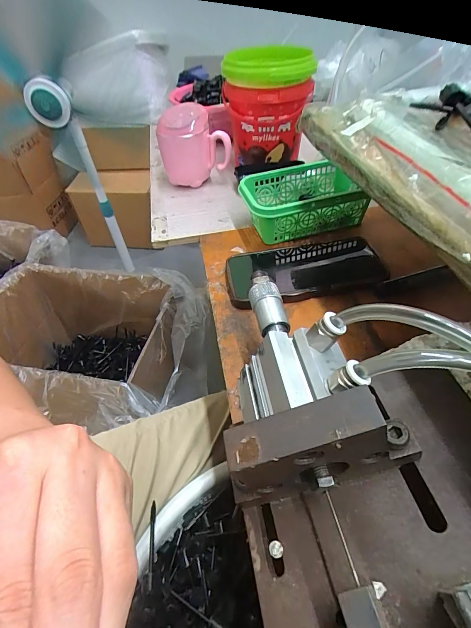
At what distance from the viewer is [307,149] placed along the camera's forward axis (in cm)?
53.3

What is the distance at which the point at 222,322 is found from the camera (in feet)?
1.07

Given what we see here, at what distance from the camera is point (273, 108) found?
0.46 metres

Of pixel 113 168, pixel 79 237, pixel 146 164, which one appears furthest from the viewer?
pixel 79 237

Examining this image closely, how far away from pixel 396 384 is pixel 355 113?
23.3cm

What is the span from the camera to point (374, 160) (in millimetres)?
236

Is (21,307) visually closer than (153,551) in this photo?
No

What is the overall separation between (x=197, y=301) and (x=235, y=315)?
15.61 inches

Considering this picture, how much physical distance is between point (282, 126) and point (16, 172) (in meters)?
1.54

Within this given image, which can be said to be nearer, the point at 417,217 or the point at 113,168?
the point at 417,217

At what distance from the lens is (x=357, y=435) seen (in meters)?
0.13

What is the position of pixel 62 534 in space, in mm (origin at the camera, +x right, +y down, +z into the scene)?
(-53, 68, 100)

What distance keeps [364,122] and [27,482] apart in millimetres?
325

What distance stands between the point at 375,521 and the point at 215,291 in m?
0.25

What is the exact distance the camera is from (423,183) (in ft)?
0.64

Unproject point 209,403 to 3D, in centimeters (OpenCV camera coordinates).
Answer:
(-3.7, 12.6, 45.7)

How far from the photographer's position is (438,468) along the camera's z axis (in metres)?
0.17

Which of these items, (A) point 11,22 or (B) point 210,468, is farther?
(A) point 11,22

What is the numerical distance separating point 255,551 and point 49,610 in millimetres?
123

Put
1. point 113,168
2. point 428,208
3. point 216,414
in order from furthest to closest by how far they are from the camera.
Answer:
point 113,168
point 216,414
point 428,208

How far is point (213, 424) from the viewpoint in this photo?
433 millimetres

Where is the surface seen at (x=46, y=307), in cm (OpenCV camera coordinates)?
(-53.6, -1.8, 91.6)

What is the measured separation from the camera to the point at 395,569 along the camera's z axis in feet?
0.51
